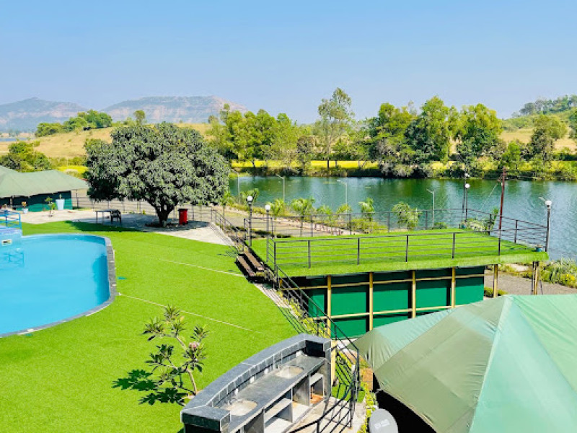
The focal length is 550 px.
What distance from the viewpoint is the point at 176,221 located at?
29422 mm

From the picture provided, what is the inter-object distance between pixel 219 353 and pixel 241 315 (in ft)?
8.41

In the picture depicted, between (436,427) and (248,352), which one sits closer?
(436,427)

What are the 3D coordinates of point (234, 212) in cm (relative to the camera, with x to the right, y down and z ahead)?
(-375, -27, 3769)

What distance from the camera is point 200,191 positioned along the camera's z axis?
985 inches

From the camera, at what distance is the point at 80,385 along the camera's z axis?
398 inches

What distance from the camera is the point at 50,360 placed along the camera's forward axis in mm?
11172

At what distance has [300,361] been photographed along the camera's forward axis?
29.6ft

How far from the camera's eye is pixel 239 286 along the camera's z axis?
17062mm

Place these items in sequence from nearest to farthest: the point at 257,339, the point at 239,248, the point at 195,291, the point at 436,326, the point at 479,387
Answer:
the point at 479,387, the point at 436,326, the point at 257,339, the point at 195,291, the point at 239,248

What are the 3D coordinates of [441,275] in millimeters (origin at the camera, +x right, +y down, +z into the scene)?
(5006, 1920, 17891)

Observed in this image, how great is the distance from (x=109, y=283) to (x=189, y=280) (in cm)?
245

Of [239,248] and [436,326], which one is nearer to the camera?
[436,326]

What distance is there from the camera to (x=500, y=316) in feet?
31.4

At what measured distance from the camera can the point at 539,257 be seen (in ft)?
59.9

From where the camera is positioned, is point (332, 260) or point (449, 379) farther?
point (332, 260)

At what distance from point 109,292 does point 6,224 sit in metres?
12.3

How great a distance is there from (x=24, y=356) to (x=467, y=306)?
897 cm

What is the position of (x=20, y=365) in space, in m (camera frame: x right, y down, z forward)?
(-5.33, 2.96, 10.89)

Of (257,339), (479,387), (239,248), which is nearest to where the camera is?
(479,387)

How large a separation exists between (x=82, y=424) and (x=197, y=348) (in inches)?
84.5

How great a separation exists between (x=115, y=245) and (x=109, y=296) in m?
6.69

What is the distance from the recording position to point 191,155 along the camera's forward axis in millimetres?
26047
